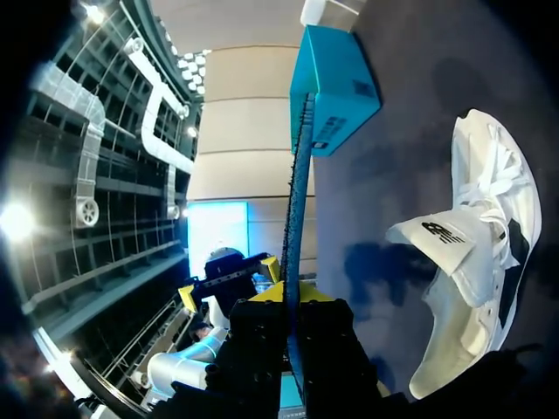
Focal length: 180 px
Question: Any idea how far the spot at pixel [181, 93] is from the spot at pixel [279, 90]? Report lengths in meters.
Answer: I get 4.757 m.

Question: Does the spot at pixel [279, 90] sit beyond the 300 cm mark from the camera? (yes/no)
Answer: No

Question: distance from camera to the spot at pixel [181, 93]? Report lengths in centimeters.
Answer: Estimated at 430.0 cm.

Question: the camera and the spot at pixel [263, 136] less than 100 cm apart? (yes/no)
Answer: No

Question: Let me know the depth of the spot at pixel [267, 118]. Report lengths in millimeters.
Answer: Looks like 2119 mm.

